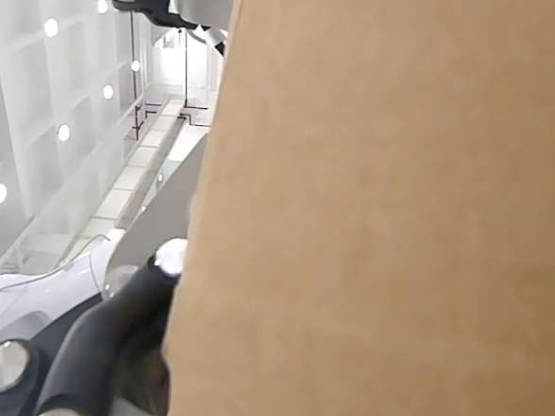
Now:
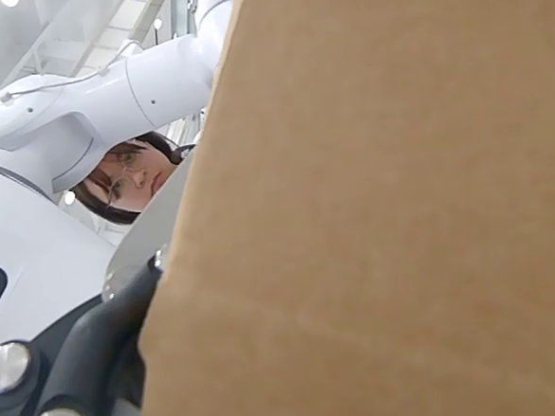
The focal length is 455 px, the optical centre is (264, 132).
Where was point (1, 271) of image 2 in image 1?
out of view
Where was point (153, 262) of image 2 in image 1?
on the gripper
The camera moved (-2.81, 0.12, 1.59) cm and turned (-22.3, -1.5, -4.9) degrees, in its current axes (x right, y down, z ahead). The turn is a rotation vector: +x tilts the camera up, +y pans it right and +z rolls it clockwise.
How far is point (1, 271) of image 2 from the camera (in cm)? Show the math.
In image 1: out of view, so can't triangulate
Estimated depth ~ 35.0 cm
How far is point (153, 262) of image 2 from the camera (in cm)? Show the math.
In image 1: it moves with the camera, so can't triangulate
Estimated depth ~ 8.4 cm
